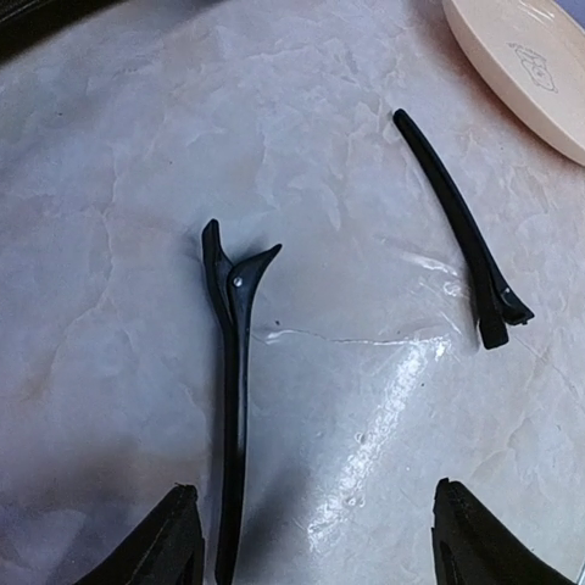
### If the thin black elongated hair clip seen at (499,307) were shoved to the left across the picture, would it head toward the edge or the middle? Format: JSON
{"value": "the middle"}

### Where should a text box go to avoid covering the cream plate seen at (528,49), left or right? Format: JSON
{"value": "left"}

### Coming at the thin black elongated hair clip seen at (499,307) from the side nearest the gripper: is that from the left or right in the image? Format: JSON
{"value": "left"}

